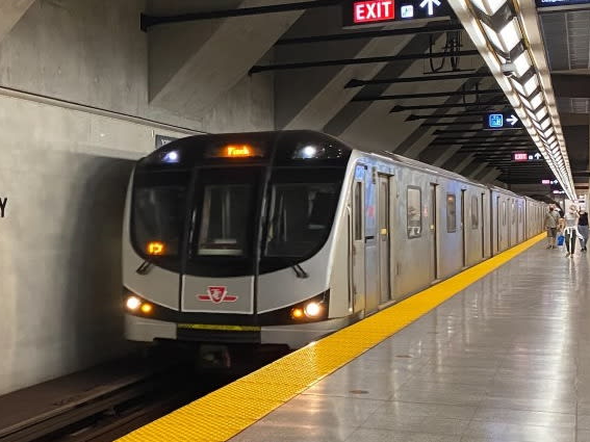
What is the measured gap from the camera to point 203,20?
33.0 ft

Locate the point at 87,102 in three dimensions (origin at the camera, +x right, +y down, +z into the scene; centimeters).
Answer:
(-229, -131, 881)

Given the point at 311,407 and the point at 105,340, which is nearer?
the point at 311,407

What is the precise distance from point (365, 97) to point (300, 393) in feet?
42.8

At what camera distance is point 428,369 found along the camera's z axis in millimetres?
6390

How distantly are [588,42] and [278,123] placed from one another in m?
9.42

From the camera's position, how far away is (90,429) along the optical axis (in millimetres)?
7346

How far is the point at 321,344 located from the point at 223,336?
2.97 ft

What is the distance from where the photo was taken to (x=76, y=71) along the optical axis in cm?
856

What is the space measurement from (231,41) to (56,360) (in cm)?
479

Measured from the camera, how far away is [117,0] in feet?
31.1

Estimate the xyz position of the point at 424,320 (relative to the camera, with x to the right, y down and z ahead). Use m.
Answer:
(1.43, 1.11, 9.09)

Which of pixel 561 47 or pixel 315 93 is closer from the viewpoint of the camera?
pixel 315 93

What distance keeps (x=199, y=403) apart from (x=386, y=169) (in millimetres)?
5008

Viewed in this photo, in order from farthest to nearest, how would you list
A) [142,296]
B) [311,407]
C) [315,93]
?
[315,93] → [142,296] → [311,407]

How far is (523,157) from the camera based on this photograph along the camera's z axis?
31944mm

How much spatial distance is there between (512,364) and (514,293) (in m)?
6.07

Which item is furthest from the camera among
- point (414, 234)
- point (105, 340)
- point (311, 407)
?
point (414, 234)

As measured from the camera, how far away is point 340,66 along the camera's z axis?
14666mm

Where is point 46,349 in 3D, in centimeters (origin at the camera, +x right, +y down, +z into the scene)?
(-255, 132, 815)

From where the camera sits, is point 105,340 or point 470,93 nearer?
point 105,340

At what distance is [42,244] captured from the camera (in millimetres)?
8112

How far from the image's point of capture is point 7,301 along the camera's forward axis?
24.8ft
